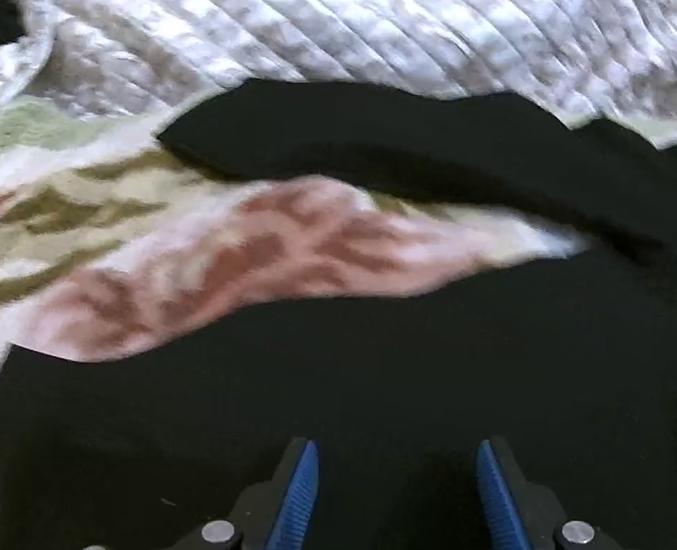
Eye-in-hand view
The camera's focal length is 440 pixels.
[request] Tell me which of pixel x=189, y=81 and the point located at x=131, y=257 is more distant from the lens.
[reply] pixel x=189, y=81
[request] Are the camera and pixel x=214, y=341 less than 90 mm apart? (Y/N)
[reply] N
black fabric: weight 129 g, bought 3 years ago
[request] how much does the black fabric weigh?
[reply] the black fabric weighs 129 g.
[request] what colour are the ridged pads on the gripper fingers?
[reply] blue
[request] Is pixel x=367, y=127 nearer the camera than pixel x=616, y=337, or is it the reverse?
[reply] pixel x=616, y=337
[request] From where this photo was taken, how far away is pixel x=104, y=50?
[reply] 372 mm
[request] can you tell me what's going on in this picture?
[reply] a gripper with two fingers is pointed at some black fabric lying on a pink, cream and brown patterned cloth, with a shiny, ridged pale grey fabric behind it.
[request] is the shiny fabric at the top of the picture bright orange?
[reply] no, the shiny fabric at the top is a pale silvery grey.
